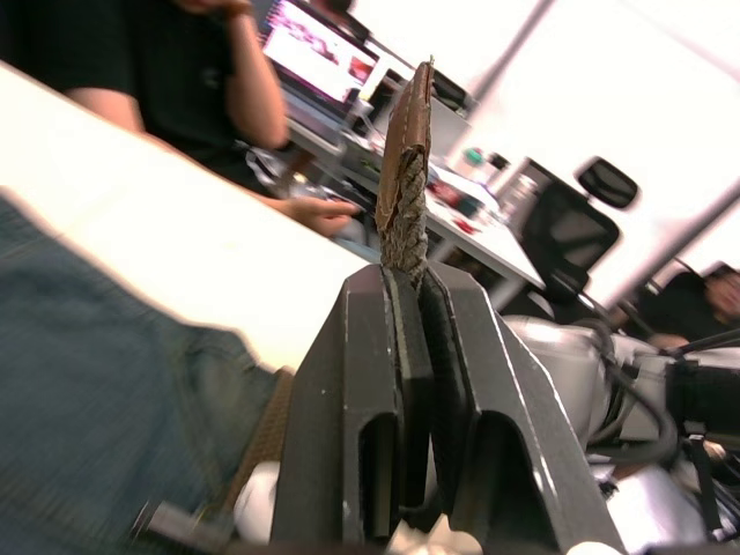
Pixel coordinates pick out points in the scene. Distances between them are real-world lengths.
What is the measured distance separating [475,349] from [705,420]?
27.2 centimetres

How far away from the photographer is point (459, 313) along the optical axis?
69 millimetres

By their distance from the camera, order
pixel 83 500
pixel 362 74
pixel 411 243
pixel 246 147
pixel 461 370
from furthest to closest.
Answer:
pixel 362 74 → pixel 246 147 → pixel 83 500 → pixel 411 243 → pixel 461 370

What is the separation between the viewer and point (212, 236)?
0.487 metres

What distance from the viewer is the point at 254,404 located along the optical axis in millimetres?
322

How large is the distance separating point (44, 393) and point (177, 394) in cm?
7.4

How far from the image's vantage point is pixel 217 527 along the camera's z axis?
0.781 ft

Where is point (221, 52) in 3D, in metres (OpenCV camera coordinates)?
(-0.290, -0.442, 0.894)

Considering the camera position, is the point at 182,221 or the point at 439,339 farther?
the point at 182,221

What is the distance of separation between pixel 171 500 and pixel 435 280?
0.237 metres

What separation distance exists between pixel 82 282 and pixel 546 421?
1.173 feet

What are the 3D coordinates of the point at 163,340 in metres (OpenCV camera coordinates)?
(-0.150, 0.047, 0.334)

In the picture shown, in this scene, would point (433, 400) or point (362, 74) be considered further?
point (362, 74)

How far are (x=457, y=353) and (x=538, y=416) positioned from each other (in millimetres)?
13

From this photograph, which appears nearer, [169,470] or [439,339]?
[439,339]

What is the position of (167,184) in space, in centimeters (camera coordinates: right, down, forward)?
(-23.1, -10.5, 52.0)

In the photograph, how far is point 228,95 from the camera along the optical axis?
3.025ft

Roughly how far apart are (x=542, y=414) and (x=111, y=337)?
1.069 ft

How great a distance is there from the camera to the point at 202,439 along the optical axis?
11.10 inches

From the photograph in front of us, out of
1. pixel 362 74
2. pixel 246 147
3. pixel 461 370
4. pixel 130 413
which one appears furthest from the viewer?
pixel 362 74

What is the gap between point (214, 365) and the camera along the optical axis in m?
0.334

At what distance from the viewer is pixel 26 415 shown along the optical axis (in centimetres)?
24.7

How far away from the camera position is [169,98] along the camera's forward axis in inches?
33.75
